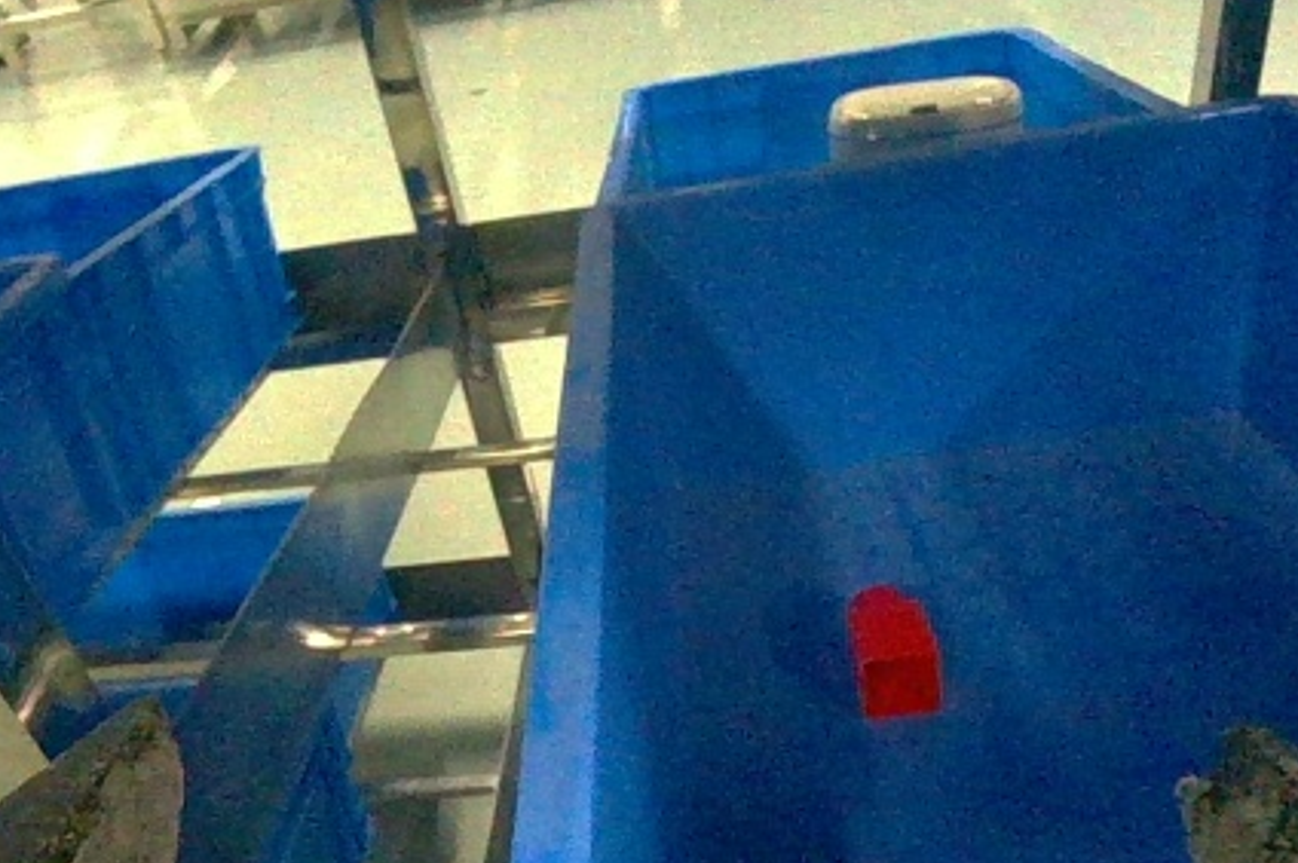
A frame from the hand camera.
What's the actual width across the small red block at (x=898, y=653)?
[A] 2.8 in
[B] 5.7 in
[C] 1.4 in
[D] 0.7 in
[C] 1.4 in
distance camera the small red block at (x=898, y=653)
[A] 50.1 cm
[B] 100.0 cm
[A] 50.1 cm
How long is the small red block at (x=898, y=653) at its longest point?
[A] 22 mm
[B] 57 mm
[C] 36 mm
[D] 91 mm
[B] 57 mm
